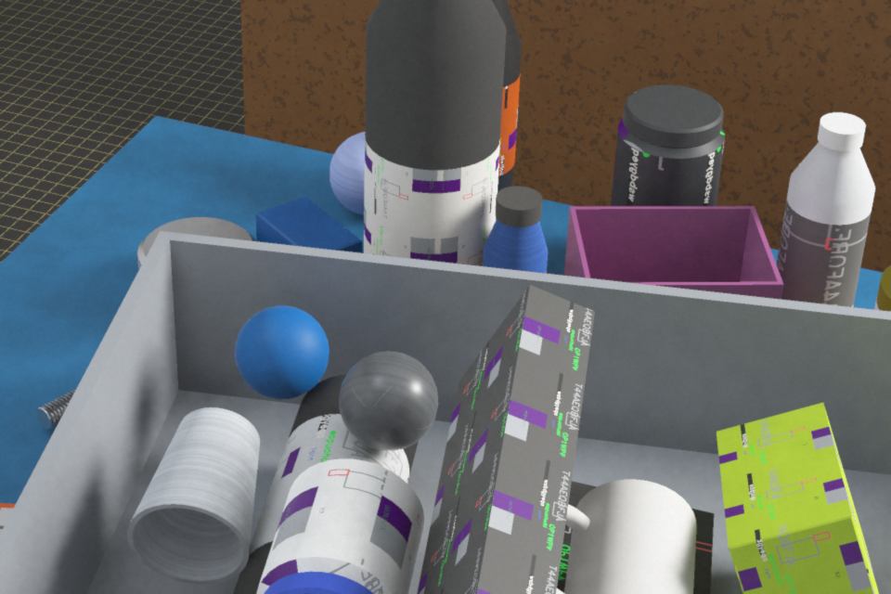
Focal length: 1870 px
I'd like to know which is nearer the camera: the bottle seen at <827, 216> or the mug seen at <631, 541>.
Should be the mug.
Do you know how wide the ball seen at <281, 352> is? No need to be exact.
It's about 2 inches across.
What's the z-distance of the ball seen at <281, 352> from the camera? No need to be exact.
43 inches.
